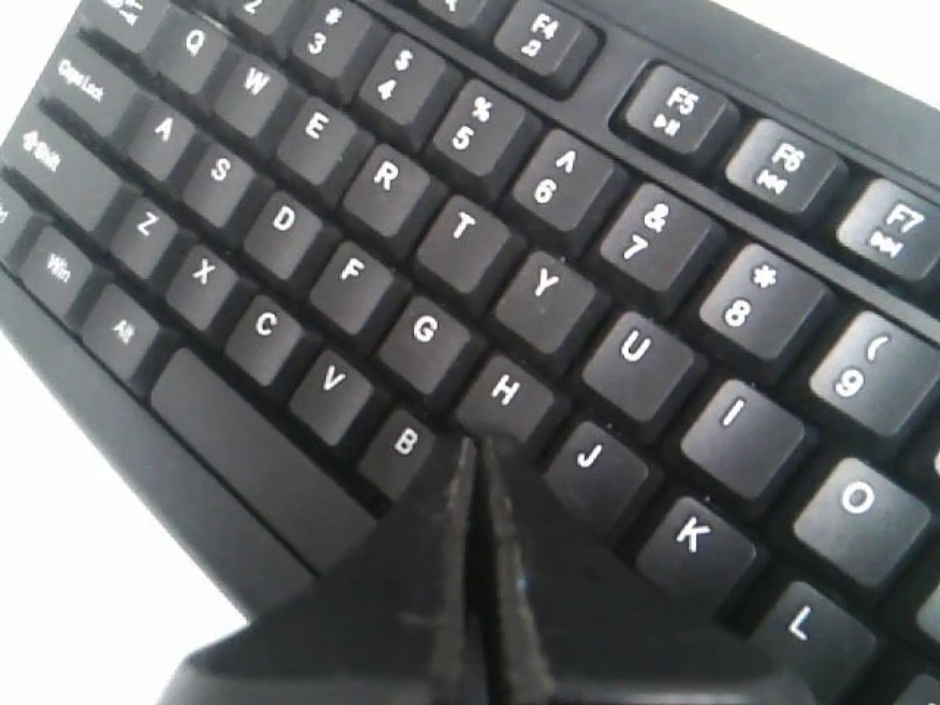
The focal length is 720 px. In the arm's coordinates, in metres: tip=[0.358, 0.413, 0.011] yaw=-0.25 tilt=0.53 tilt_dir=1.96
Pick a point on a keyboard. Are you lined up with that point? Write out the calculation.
Keyboard: pixel (320, 235)
Spot straight below the gripper: (488, 519)
Error right in the picture ~ -0.037 m
Error up in the picture ~ 0.051 m
Picture right, in the arm's axes = (cos(yaw), sin(yaw)) = (cos(-0.25), sin(-0.25)) = (0.969, -0.247)
Picture up, in the arm's axes = (-sin(yaw), cos(yaw)) = (0.247, 0.969)
Move = error right * picture right + error up * picture up = -0.037 * (0.969, -0.247) + 0.051 * (0.247, 0.969) = (-0.023, 0.059) m
Target = tip + move = (0.358, 0.413) + (-0.023, 0.059) = (0.335, 0.472) m
Length of the move = sqrt((-0.023)**2 + 0.059**2) = 0.063 m
Lined up (within 0.02 m)? 0.063 >= 0.02, so no
